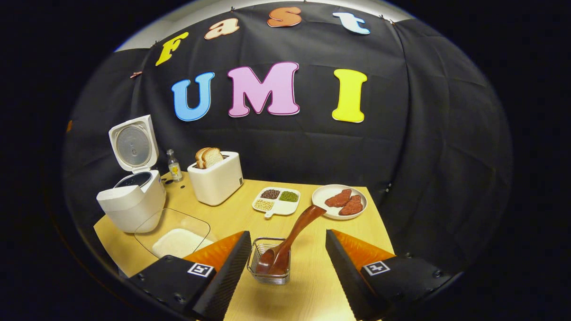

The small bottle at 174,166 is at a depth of 64.6 centimeters.
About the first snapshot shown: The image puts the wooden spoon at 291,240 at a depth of 24.1 centimeters.
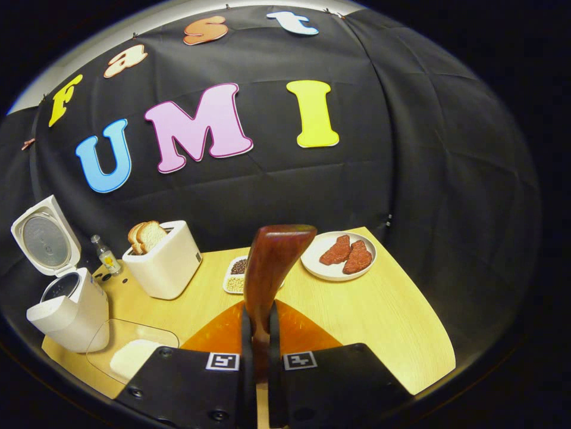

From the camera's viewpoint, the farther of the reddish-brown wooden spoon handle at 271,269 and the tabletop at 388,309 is the tabletop.
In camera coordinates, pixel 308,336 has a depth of 8.3 centimeters.
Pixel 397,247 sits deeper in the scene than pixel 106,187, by 24.4 centimeters.
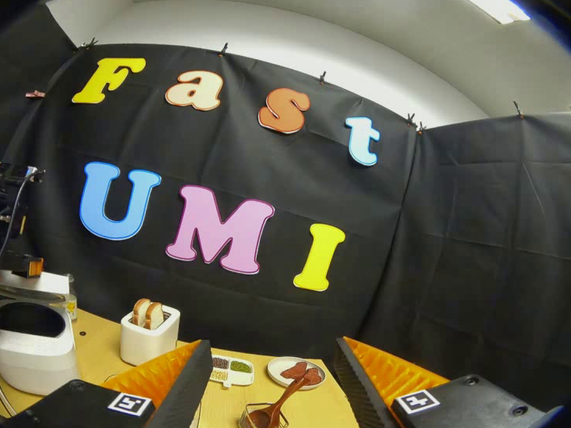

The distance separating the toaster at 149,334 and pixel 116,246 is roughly 46.3 centimeters.
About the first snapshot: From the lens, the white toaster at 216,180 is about 48.6 centimeters away.
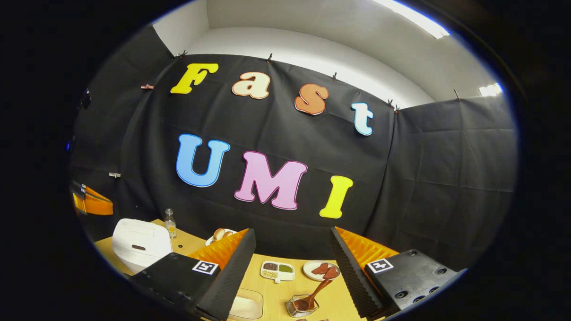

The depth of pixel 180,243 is 52.4 centimeters.
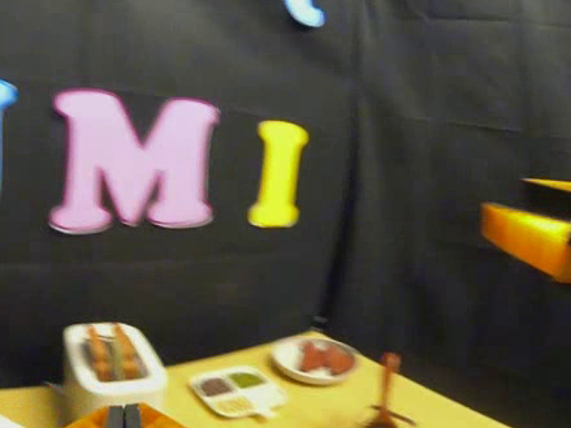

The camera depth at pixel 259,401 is 72.0 centimeters.
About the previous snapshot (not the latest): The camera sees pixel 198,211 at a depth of 75.4 centimeters.
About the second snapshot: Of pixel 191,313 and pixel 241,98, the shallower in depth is pixel 191,313.
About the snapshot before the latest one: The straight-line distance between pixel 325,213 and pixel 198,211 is 76.7 centimeters.
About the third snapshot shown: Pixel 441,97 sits 136.9 centimeters from the camera.
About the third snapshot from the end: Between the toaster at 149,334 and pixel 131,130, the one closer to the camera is the toaster at 149,334.
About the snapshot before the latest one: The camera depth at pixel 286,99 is 85.6 centimeters.
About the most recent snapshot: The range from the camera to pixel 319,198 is 122.2 centimeters.
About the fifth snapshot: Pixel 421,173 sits 122.2 centimeters from the camera.
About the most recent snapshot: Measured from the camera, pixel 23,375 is 64.9 centimeters away.
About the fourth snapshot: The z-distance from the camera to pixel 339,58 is 101.4 centimeters.
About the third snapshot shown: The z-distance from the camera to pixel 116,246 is 78.1 centimeters.
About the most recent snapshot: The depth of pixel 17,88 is 58.0 centimeters.
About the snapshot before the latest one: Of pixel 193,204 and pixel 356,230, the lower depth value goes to pixel 193,204.
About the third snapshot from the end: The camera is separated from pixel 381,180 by 108.1 centimeters.
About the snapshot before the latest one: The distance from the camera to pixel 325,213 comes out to 83.4 centimeters.
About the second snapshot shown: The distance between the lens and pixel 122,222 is 59.9 centimeters.
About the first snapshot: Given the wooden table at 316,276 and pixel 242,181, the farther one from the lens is pixel 242,181.
